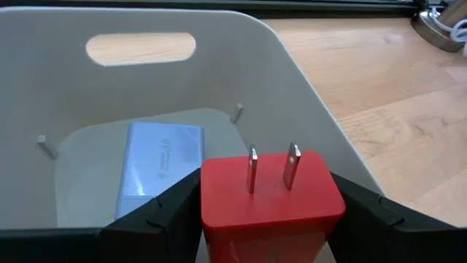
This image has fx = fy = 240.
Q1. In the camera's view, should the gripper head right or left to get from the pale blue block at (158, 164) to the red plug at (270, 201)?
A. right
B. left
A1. A. right

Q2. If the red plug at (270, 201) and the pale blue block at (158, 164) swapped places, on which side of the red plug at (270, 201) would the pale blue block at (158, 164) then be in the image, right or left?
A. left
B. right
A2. B. right

